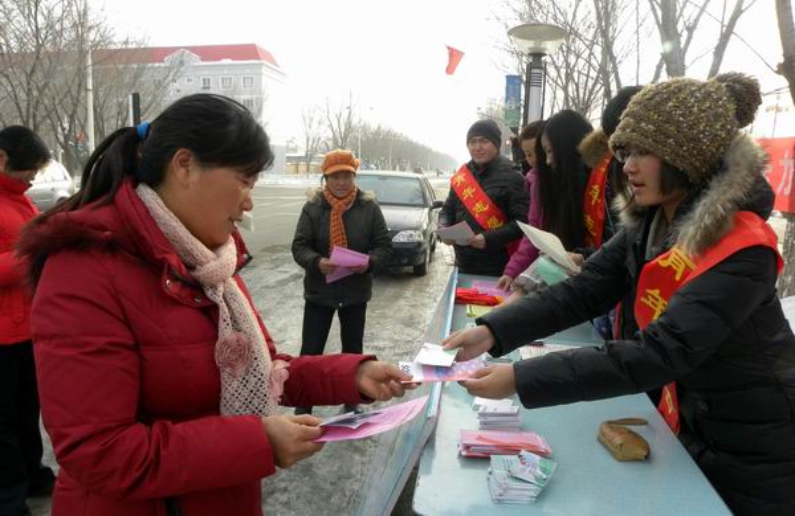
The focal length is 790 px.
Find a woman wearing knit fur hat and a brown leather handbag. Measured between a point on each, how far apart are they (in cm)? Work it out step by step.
Woman wearing knit fur hat: pixel (317, 245), depth ≈ 449.4 cm
Brown leather handbag: pixel (623, 439), depth ≈ 218.5 cm
Difference in the image plane ≈ 122.9 cm
Depth difference = 449.4 - 218.5 = 230.9 cm
Straight-line distance = sqrt(difference in the image plane^2 + depth difference^2) = sqrt(122.9^2 + 230.9^2) = 261.6 cm
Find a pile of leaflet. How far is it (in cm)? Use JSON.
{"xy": [518, 476], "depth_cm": 203.0}
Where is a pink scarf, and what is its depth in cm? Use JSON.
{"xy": [233, 316], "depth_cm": 190.8}
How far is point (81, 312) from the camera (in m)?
1.644
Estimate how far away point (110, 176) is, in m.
1.844
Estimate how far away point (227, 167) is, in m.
1.825
